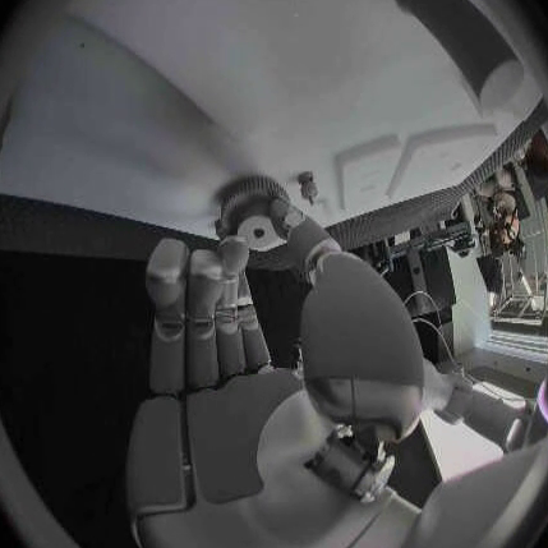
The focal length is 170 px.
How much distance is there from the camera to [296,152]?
4.13 inches

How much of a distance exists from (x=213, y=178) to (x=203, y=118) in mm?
46

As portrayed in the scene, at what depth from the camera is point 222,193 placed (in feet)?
0.425

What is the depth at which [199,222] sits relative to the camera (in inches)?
6.44

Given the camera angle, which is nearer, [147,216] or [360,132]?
[360,132]

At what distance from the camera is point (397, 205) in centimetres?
24.4

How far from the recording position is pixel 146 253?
19.5cm

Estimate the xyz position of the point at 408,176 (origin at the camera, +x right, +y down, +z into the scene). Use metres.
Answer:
(0.151, -0.087, 0.147)

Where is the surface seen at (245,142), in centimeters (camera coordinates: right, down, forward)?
(-1.6, -6.1, 8.7)

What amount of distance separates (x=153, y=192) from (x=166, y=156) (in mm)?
34

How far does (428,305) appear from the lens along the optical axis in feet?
2.724

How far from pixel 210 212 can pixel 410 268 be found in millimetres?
1176

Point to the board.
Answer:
[228, 69]

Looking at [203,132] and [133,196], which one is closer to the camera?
[203,132]

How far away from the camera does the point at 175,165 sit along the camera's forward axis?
86 millimetres

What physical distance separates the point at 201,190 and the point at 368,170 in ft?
0.455

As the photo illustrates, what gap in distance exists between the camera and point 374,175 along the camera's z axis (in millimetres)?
135

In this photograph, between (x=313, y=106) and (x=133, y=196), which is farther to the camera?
(x=133, y=196)
